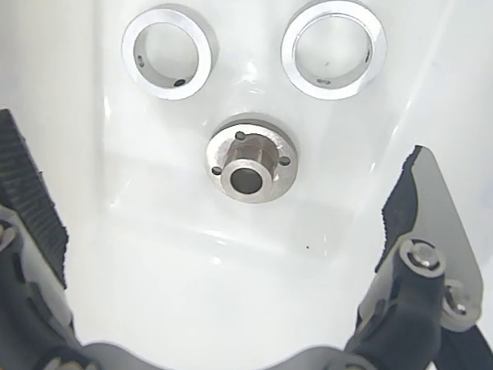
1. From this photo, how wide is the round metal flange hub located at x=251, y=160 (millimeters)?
Roughly 54 millimeters.
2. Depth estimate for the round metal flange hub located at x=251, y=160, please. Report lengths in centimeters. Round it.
It's 21 centimeters away.
